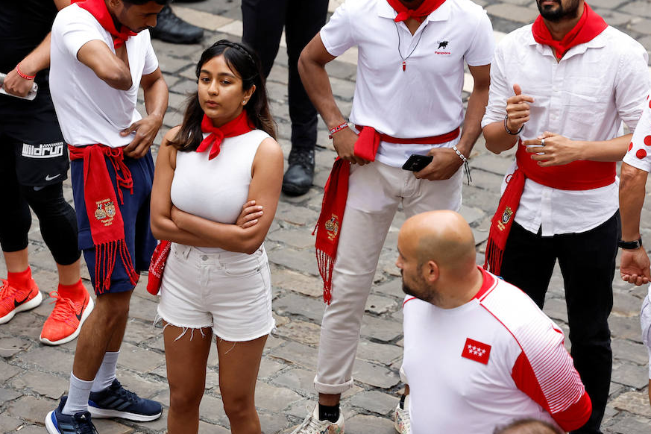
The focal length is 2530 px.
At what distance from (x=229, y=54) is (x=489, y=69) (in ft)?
5.62

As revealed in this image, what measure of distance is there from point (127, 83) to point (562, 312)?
3.45 m

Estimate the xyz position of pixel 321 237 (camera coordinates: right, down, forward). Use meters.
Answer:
(-0.02, 0.09, 10.97)

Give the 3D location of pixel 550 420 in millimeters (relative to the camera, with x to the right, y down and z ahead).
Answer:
(649, 588, 7325)

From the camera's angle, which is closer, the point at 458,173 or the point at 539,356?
the point at 539,356

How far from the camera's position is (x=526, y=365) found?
7.51 m

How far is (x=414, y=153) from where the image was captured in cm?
1059

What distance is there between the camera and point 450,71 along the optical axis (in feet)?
34.1

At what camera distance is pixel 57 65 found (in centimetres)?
1036

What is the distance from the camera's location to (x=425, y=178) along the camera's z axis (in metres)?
10.6

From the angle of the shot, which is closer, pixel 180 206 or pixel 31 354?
pixel 180 206

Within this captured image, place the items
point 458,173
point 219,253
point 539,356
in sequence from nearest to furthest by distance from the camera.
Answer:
point 539,356 → point 219,253 → point 458,173

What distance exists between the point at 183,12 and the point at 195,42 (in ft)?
3.04

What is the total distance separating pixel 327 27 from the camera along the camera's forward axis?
35.2 feet

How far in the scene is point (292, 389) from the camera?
38.6ft

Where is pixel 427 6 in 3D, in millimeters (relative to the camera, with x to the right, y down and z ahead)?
(414, -854, 10282)

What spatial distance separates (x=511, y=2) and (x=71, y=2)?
8349 mm

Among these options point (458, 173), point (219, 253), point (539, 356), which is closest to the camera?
point (539, 356)

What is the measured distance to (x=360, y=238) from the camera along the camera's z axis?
35.5 feet

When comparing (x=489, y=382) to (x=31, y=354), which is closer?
(x=489, y=382)

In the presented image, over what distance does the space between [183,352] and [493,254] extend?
1650mm

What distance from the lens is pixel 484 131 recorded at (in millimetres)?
10265

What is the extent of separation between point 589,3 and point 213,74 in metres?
10.2
